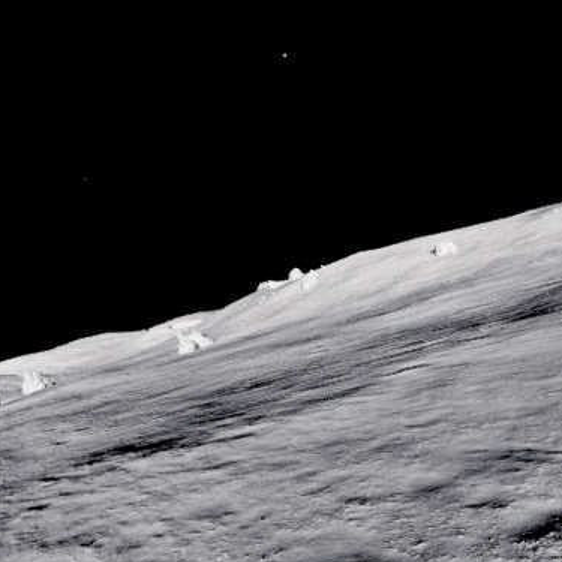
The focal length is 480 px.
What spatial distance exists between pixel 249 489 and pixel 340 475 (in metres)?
2.11

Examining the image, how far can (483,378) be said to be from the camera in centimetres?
1531

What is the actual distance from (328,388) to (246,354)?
28.3 meters

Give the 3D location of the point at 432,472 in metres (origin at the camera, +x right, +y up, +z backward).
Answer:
(2.78, -3.67, -9.14)

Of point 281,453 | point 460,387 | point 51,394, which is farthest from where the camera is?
point 51,394

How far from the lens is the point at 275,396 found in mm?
21537

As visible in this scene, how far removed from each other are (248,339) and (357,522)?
59.8m

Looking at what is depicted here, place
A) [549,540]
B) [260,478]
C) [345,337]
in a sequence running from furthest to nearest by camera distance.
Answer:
[345,337] → [260,478] → [549,540]

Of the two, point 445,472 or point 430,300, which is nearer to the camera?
point 445,472

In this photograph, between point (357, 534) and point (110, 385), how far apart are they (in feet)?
170

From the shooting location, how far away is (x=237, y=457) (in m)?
13.2

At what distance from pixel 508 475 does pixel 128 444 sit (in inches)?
607

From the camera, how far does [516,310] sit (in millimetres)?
28702

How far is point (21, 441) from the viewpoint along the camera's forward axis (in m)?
28.6

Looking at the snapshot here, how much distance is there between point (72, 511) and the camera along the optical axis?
11886mm

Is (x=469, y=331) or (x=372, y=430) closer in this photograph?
(x=372, y=430)

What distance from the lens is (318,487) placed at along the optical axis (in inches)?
381

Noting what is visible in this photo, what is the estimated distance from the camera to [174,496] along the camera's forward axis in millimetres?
11196

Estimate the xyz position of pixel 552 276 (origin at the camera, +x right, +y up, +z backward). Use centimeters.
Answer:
(2179, -2, -4232)

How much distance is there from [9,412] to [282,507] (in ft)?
180

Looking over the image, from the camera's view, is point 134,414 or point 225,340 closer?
point 134,414

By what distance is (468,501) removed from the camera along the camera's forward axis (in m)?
7.73

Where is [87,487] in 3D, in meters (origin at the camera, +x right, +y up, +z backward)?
(-6.07, -6.54, -13.91)
